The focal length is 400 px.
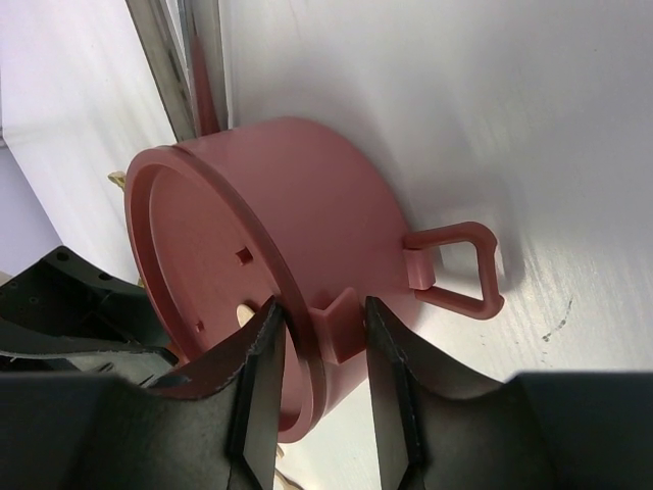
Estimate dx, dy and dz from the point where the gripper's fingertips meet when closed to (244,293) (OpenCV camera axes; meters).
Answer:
(-0.036, 0.000, 0.028)

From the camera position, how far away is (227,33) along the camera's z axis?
20.3cm

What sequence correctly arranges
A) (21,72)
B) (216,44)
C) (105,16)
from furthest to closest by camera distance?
1. (21,72)
2. (105,16)
3. (216,44)

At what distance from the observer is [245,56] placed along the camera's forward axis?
202 millimetres

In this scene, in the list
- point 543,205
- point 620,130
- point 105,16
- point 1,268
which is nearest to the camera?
point 620,130

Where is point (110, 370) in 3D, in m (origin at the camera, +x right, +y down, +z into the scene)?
(-0.130, 0.071, 0.234)

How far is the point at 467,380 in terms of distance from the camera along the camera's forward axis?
0.071 meters

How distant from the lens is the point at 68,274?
0.270 m

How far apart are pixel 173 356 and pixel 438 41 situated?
0.686ft

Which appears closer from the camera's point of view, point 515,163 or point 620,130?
point 620,130

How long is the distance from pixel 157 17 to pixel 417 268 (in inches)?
7.93

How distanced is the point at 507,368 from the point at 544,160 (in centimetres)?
9.1

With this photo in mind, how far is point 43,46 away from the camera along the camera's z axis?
1.325 ft

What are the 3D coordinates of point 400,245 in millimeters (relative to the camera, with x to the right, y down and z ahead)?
(29, -2, 166)

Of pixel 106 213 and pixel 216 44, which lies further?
pixel 106 213

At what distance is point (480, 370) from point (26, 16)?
20.55 inches

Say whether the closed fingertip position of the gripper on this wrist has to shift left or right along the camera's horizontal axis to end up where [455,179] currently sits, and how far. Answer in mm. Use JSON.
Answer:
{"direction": "right", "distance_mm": 49}

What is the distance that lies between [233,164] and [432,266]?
0.090 m

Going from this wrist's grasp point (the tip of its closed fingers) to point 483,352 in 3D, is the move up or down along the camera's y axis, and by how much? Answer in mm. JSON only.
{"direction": "down", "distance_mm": 27}

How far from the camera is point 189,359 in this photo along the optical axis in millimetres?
238

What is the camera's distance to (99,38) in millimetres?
307

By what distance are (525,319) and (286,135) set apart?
0.398 ft

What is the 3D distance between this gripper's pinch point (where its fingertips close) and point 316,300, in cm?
1.2

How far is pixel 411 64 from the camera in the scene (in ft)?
0.471

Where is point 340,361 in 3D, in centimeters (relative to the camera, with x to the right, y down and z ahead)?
(0.3, 3.8, 13.6)

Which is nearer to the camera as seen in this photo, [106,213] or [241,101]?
[241,101]

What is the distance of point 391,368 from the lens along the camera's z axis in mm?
88
